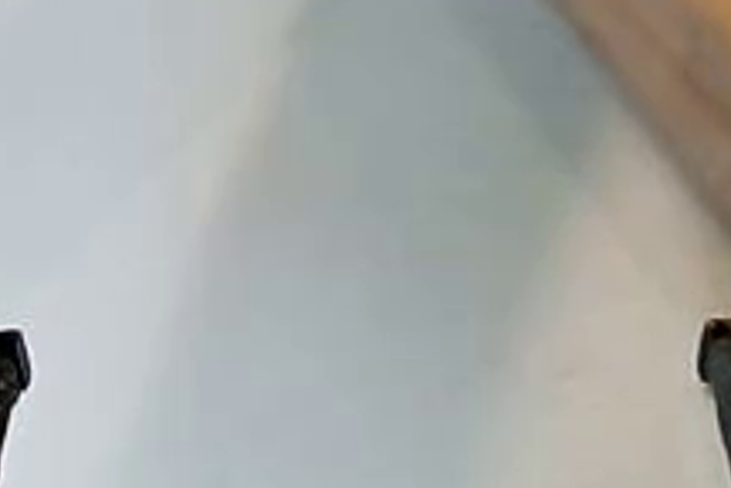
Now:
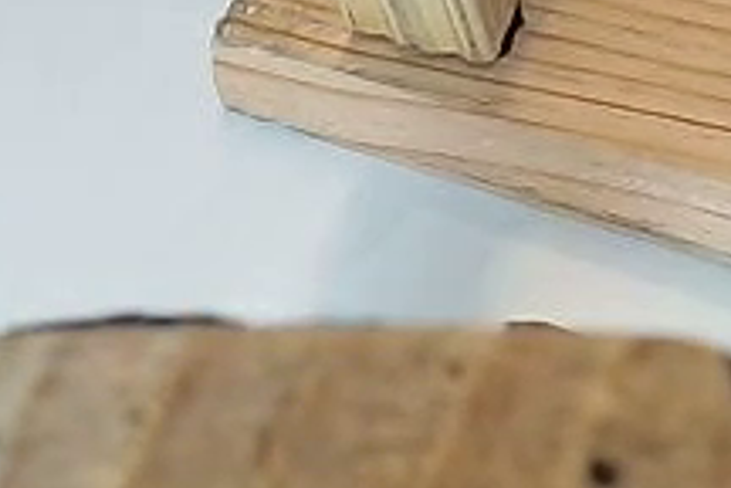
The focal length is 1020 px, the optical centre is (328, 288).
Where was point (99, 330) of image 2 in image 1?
moved
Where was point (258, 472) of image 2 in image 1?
moved
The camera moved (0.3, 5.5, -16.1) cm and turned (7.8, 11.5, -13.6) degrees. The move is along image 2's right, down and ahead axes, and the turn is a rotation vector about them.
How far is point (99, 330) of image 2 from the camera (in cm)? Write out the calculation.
Same point in image 1: it moved, so can't triangulate
Depth ≈ 5.7 cm
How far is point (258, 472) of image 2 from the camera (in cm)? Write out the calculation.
Same point in image 1: it moved, so can't triangulate
Depth ≈ 5.4 cm
